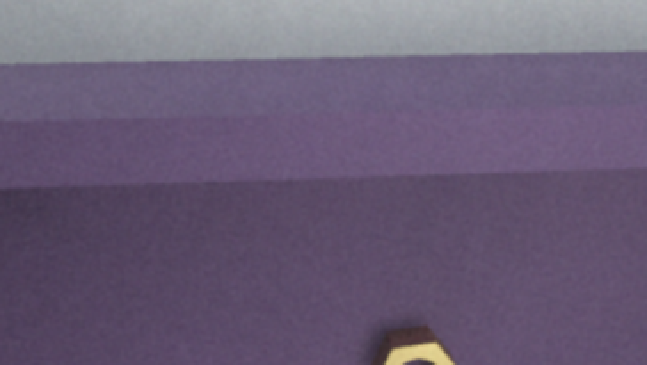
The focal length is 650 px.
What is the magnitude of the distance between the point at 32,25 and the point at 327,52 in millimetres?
69

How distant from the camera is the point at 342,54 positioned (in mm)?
158

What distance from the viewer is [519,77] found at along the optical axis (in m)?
0.11

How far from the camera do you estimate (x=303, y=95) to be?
0.09 meters

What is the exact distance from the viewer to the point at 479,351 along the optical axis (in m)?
0.18

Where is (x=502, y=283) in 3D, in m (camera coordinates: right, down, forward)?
(0.048, 0.027, 0.174)

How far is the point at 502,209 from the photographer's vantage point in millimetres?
168

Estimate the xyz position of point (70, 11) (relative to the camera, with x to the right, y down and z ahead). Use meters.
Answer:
(-0.059, -0.040, 0.152)

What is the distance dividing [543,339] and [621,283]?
2.6 centimetres

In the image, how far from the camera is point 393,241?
6.63 inches

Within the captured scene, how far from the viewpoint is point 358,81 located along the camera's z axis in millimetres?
108

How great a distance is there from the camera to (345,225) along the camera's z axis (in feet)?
0.55

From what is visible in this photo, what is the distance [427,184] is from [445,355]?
0.04 meters
